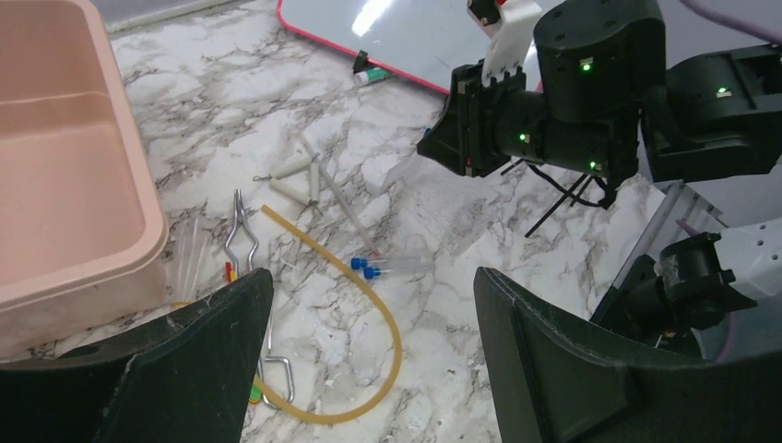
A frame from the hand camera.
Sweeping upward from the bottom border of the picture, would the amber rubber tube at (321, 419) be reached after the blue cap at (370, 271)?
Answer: no
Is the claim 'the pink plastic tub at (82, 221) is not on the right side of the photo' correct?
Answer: yes
